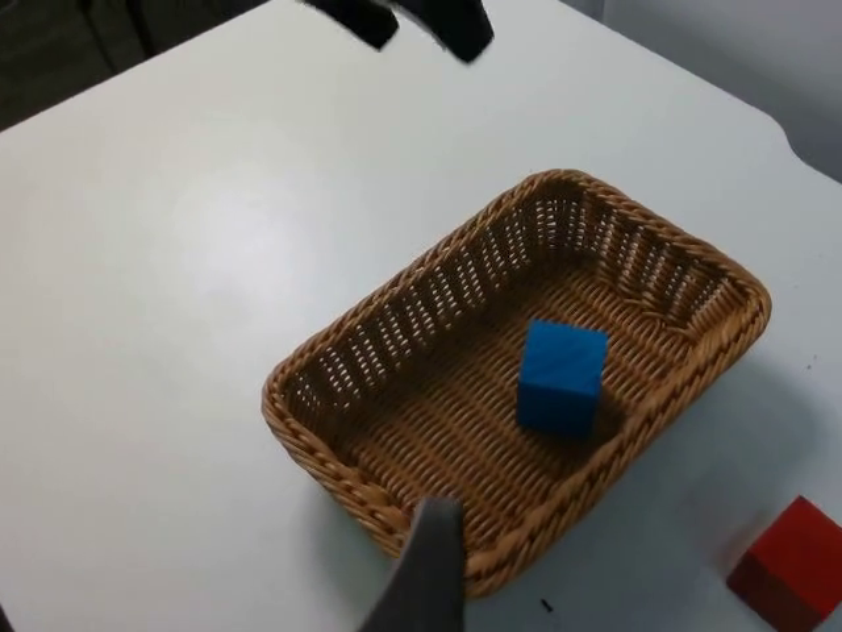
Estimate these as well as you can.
### What is the true length of the blue cube seen at [563, 379], not its size in pixels? A rough figure will do. Write numbers in words.
seven centimetres

### Tell me how wide the blue cube seen at [563, 379] is. A rough figure will do. Write numbers in words.
five centimetres

### Identify whichever of the red cube seen at [790, 565] and the basket seen at [383, 354] lies farther from the camera.
the basket

